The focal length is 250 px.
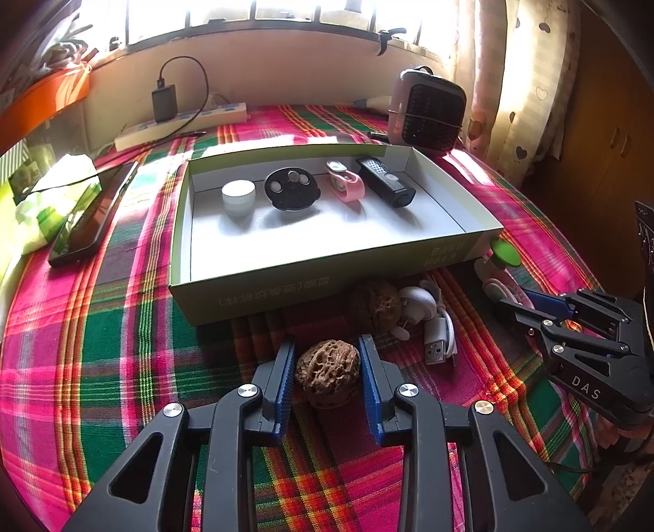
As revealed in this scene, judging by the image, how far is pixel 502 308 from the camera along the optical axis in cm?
15.1

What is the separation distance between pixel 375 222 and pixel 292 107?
43.3 centimetres

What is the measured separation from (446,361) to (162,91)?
52.7 cm

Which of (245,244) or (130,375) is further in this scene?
(245,244)

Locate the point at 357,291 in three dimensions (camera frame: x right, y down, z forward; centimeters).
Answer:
(1.6, 0.7, 13.6)

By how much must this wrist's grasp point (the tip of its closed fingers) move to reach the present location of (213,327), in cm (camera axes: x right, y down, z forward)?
(-6.4, -0.7, 0.0)

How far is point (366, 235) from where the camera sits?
193 mm

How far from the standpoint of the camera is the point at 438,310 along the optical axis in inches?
5.61

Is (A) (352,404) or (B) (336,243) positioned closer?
(A) (352,404)

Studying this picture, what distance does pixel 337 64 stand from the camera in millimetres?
425

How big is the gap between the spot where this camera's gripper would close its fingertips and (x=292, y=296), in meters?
0.03

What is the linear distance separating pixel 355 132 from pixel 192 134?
0.28m

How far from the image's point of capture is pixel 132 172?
0.21m

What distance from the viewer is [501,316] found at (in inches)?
6.00

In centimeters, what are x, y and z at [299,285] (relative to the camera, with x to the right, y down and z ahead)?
(-1.4, 0.3, 13.2)

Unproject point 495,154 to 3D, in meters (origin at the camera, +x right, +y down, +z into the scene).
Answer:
(0.621, -0.458, 0.693)

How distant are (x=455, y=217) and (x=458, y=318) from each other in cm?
11.8

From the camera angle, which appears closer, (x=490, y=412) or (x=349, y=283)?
(x=490, y=412)

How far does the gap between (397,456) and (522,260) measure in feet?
0.77

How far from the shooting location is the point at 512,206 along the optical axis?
294 millimetres

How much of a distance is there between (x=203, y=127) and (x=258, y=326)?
390 millimetres

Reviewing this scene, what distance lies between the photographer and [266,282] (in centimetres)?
12.1

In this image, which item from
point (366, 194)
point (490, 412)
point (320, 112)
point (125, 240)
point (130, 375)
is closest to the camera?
point (490, 412)

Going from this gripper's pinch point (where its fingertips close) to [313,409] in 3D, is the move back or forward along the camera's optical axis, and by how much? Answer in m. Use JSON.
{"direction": "back", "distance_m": 0.021}

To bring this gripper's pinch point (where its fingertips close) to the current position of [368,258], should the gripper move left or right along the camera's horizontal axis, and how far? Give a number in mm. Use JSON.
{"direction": "right", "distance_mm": 23}

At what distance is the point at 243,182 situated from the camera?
189 millimetres

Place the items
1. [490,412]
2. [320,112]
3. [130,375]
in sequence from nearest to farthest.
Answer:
1. [490,412]
2. [130,375]
3. [320,112]
